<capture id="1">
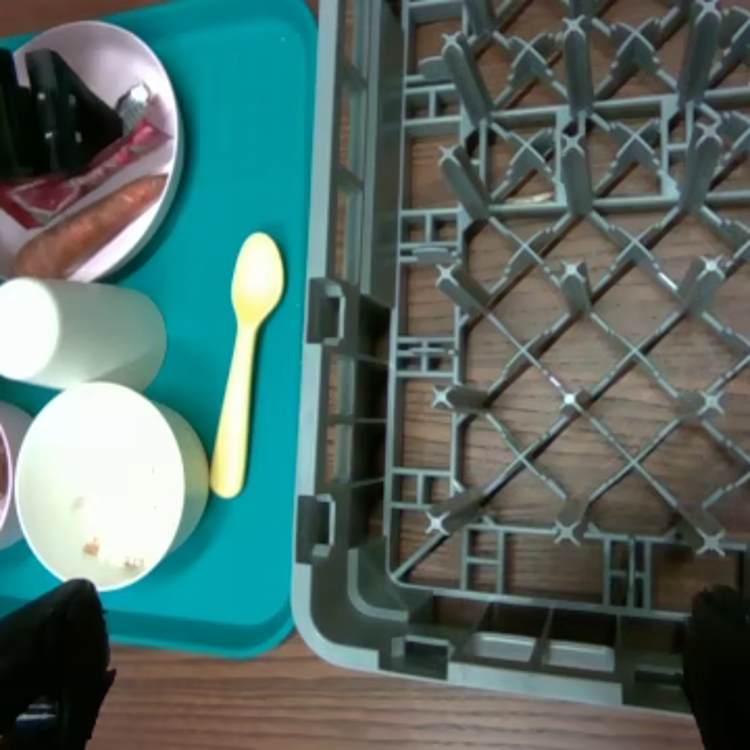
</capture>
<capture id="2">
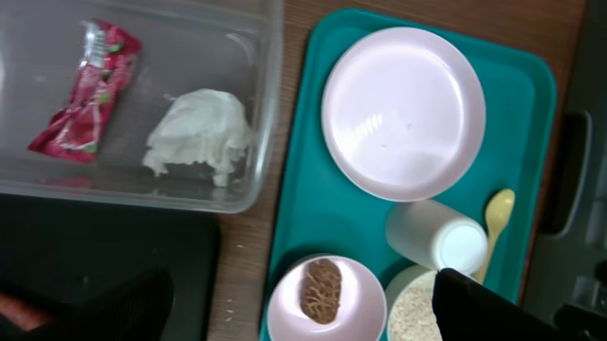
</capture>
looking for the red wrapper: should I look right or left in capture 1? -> left
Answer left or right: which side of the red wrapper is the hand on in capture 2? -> right
